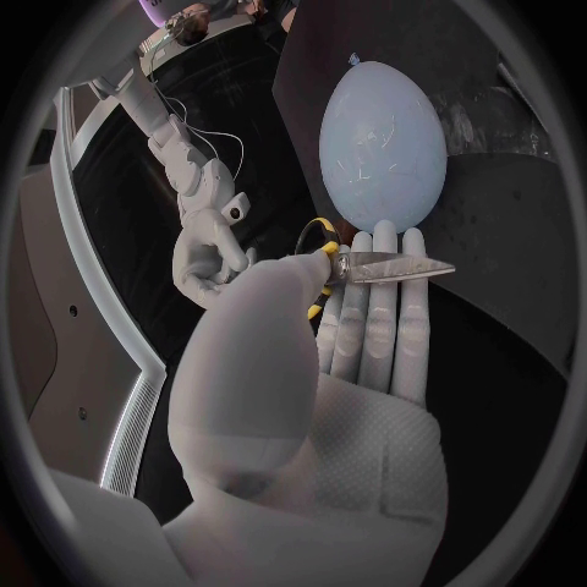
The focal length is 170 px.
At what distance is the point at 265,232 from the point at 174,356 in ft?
4.31

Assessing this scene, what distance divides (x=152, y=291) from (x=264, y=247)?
101.2 cm

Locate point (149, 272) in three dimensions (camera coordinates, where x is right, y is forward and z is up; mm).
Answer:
(-1166, 1012, 144)

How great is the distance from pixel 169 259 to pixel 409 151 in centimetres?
139.8

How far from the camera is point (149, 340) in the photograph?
48.30 inches

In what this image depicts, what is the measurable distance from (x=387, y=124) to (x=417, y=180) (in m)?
0.06

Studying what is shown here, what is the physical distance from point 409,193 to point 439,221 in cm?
14.5

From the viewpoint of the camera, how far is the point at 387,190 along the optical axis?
14.1 centimetres

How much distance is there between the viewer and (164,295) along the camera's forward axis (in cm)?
111.3

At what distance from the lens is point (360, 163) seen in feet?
0.46

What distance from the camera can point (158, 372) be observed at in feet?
4.05

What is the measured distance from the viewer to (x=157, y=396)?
3.630 ft

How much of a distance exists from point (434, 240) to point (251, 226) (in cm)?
106.3

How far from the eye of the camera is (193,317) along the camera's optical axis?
1.24 m

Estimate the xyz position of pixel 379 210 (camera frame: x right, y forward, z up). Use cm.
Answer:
(9.2, 15.9, 7.4)

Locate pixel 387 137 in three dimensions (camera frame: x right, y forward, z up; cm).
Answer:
(8.8, 11.7, 12.1)

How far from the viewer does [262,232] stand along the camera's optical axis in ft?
3.64

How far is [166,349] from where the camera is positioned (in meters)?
1.29
